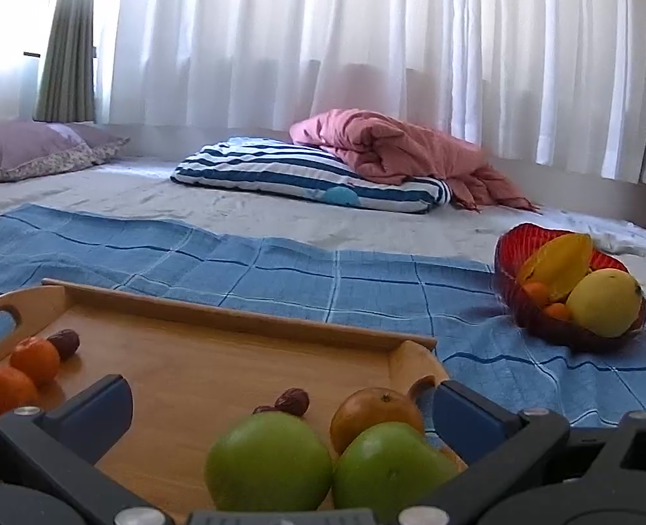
**What's the z-distance of the point at (16, 87) from the camera?**
1.43 metres

**distance camera the point at (287, 130)**
1.73 metres

**Depth ordering question: the point at (99, 486) in front of the point at (631, 78) relative to the camera?**
yes

**Who is nearer to the camera, the point at (293, 102) or the point at (294, 206)?**
the point at (294, 206)

